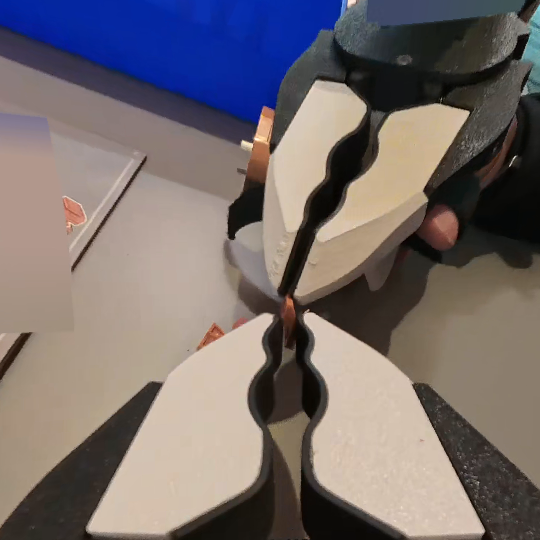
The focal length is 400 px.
[request] Taking depth into account, what's the distance between the point at (x=121, y=90) and the grey table @ (x=148, y=267)?
a) 16 centimeters
b) 8 centimeters
[reply] a) 16 centimeters
[request] Estimate depth: the grey table @ (x=148, y=267).
a) 11 centimeters
b) 23 centimeters
[reply] b) 23 centimeters
[request] Say the depth of the point at (x=121, y=90).
a) 9 centimeters
b) 14 centimeters
c) 32 centimeters
d) 21 centimeters
[reply] c) 32 centimeters
[request] Give me the range from the camera to the point at (x=155, y=161).
a) 124 centimeters
b) 59 centimeters
c) 258 centimeters
d) 28 centimeters
[reply] d) 28 centimeters
[request] How far does the point at (x=378, y=442) sit from the point at (x=281, y=72)?
a) 18 centimeters
b) 28 centimeters
c) 12 centimeters
d) 8 centimeters
[reply] b) 28 centimeters
